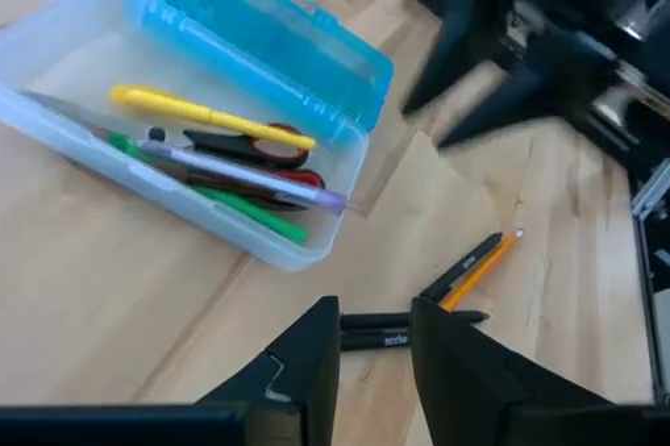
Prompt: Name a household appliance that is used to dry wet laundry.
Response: A tumble dryer

Prompt: Does the point at [234, 204] appear on the left or right relative to the tool tip?
Response: left

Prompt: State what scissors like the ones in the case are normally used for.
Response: They are normally used for cutting things such as paper.

Prompt: left/right distance from the fingertips to the purple-tipped pen at [257, 178]
Response: left 6.1 cm

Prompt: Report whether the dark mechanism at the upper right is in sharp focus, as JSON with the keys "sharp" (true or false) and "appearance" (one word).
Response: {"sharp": false, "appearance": "blurry"}

Prompt: How big is the gap between the gripper tips and the tray at [57, 138]?
Response: roughly 22.3 cm

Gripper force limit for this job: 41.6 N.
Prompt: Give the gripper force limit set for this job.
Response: 41.6 N

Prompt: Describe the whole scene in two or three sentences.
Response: A wooden tabletop holds an open translucent plastic case with a blue lid, filled with pens and scissors. A few black pens and an orange pen or pencil lie loose on the table. Dark gripper fingers reach in from the bottom edge, and another dark, blurry mechanism shows at the upper right.

